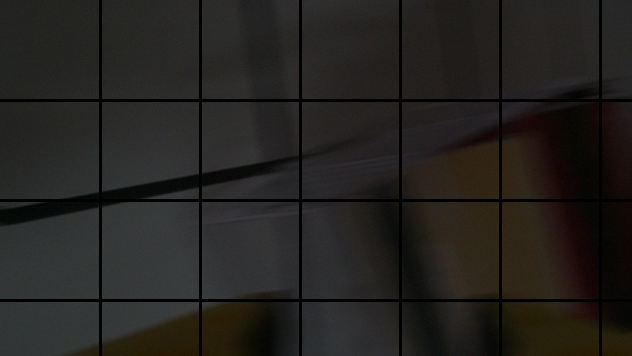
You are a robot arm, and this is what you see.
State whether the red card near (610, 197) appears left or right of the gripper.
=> right
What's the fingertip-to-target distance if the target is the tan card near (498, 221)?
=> 6.6 centimeters
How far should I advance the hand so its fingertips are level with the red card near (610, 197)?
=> 5.8 centimeters
